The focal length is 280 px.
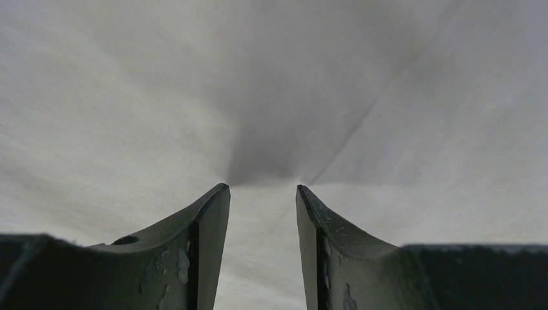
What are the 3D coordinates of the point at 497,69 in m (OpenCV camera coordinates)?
(0.104, -0.041, 0.128)

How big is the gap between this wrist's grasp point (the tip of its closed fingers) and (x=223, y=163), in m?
0.03

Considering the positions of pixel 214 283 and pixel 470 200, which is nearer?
pixel 214 283

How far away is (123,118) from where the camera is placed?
14.7 cm

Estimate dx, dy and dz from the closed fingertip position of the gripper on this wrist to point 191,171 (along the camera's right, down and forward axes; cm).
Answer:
(-4.1, -0.9, 1.2)

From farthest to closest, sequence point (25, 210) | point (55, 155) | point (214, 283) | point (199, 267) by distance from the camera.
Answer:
point (25, 210) > point (55, 155) > point (214, 283) > point (199, 267)

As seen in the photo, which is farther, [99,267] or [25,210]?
[25,210]

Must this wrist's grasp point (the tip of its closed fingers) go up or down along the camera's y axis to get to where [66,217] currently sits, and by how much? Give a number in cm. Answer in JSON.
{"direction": "down", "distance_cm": 2.3}

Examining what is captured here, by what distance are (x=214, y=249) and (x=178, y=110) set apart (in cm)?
7.5

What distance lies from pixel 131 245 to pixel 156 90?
92 millimetres

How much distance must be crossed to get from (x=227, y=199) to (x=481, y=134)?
136 mm

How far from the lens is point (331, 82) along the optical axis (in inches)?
5.28

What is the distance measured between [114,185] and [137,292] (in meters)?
0.14

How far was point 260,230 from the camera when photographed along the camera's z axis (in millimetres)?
182

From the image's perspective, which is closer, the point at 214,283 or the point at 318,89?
the point at 214,283

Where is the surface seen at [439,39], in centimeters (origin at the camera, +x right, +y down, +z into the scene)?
(7.4, -5.2, 12.3)

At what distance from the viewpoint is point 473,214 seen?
0.17 metres

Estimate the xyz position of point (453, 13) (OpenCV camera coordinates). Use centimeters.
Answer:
(7.7, -6.1, 11.8)

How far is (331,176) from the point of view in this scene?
0.523ft

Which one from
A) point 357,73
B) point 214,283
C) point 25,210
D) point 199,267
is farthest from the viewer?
point 25,210

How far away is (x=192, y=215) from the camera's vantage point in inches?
3.79

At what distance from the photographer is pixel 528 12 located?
11.7cm

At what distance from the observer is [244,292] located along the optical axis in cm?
21.4

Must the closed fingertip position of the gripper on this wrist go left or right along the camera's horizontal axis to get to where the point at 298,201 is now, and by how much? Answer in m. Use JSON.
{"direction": "right", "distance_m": 0.018}

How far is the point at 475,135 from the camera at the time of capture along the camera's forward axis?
0.14 m

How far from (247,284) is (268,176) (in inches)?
3.90

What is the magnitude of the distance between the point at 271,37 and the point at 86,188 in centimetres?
14.4
